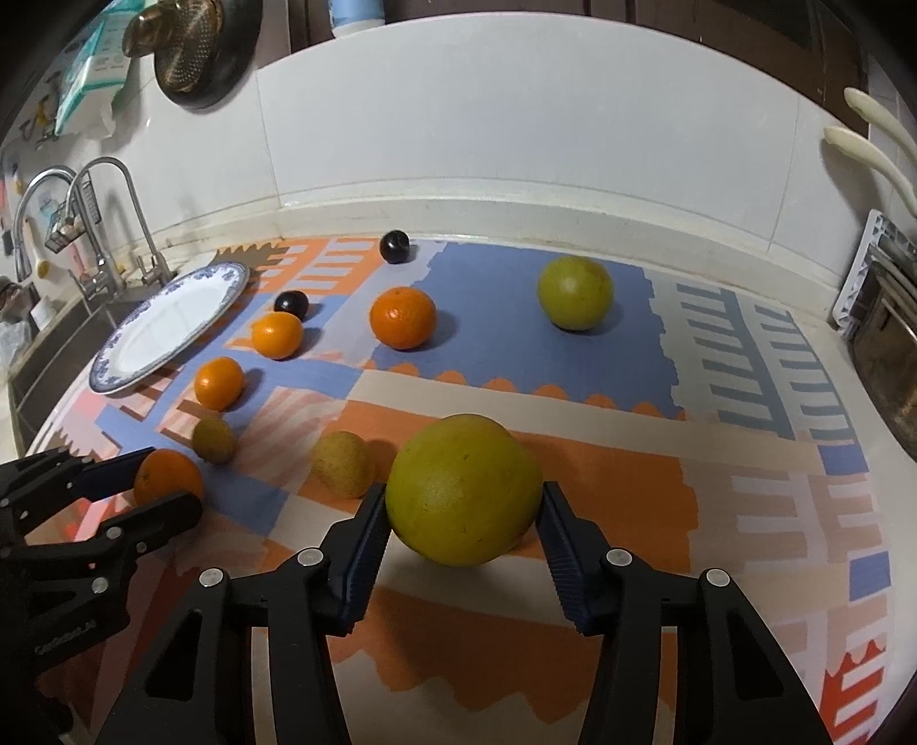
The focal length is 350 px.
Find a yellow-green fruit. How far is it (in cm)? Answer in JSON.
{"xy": [463, 492], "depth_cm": 9.0}
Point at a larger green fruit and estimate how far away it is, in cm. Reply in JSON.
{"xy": [574, 285], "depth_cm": 19.2}
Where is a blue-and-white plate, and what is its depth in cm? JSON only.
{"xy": [164, 324], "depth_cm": 26.9}
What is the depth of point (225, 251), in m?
0.38
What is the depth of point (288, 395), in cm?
19.1
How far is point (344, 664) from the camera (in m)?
0.10
